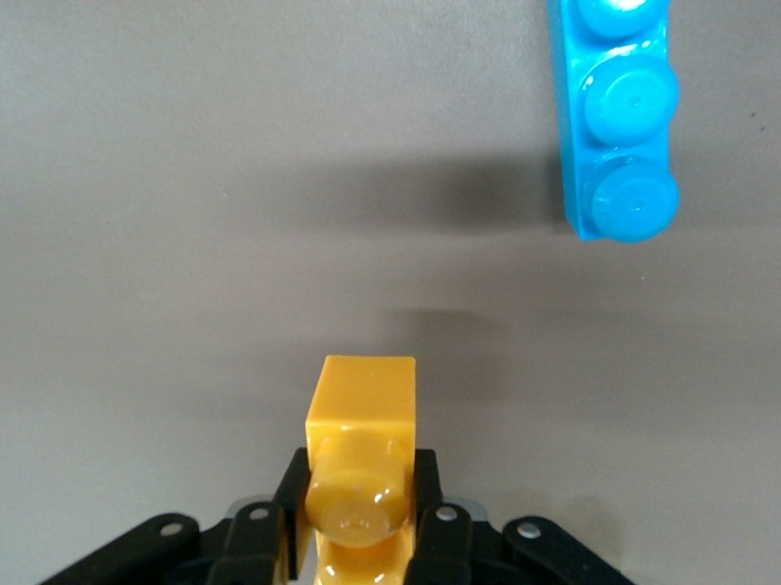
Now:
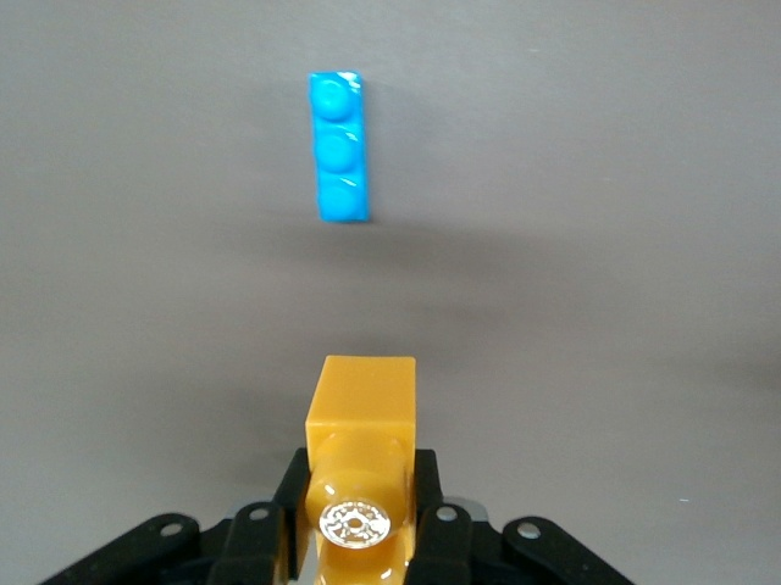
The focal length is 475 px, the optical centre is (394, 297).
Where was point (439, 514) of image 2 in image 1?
on the gripper
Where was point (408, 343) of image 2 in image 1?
[708, 411]
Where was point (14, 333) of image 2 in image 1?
[138, 427]
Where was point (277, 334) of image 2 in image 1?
[487, 411]
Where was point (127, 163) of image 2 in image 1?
[243, 187]
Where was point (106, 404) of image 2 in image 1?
hidden
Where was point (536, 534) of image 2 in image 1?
on the gripper
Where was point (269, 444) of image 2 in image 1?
hidden
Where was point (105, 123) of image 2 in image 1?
[204, 131]
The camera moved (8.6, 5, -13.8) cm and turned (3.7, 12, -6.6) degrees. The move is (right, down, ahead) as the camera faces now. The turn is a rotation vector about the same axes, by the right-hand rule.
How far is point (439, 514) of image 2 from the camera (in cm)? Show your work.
Same point in image 1: it moves with the camera, so can't triangulate
Depth ≈ 11.7 cm
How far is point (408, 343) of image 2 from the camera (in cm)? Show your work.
Same point in image 1: (708, 411)
Lens distortion: small
With the camera's turn undone = (708, 411) rotated by (-3.7, -12, 6.6) degrees = (570, 458)
Parallax in x = 570 − 408 = 162 px
Pixels from centre = 570 − 394 = 176 px
Depth = (focal length × move right − pixels from centre × move ahead) / parallax = (475 × 8.6 − 176 × (-13.8)) / 162 = (4085 − (-2428.8)) / 162 = 6513.8 / 162 = 40.2 cm
